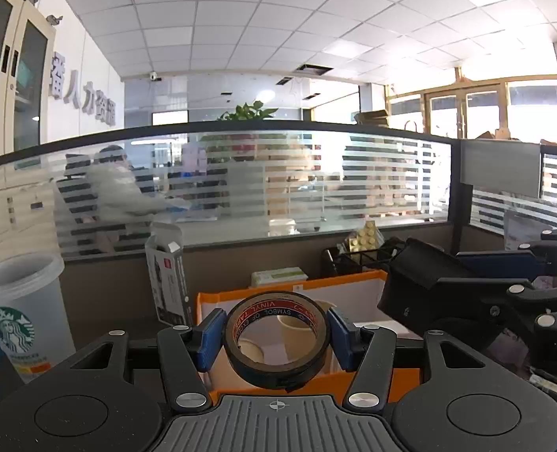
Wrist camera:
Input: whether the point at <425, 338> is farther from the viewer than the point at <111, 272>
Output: no
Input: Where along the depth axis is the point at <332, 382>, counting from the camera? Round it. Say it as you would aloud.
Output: twenty-two centimetres
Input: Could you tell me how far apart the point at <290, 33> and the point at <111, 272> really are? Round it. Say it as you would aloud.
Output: three hundred sixty-two centimetres
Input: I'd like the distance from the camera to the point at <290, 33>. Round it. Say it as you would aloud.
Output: three hundred eight centimetres
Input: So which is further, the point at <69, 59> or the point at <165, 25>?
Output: the point at <165, 25>
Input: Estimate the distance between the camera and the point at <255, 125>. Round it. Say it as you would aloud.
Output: forty-nine centimetres
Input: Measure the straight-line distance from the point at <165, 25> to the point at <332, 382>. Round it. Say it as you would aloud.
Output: three hundred fifty-one centimetres
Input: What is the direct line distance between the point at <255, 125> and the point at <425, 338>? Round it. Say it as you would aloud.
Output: forty-seven centimetres
